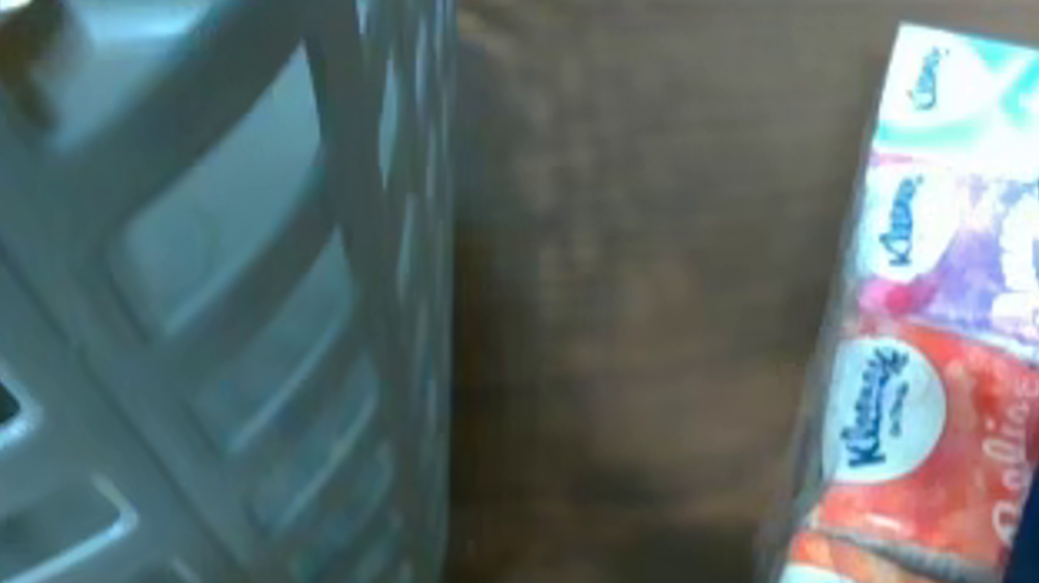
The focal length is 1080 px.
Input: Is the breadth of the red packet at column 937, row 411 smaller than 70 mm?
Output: yep
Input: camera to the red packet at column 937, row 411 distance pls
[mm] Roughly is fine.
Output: 217
